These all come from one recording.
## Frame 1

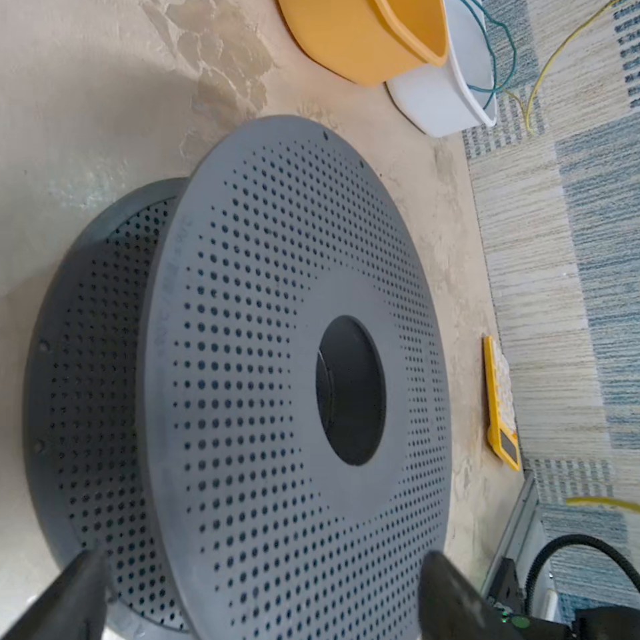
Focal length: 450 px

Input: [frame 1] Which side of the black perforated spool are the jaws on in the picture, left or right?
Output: right
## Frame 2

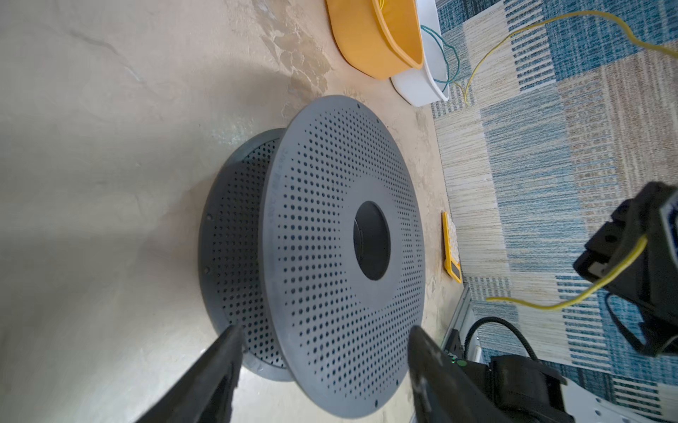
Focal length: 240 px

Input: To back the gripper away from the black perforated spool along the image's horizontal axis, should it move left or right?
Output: right
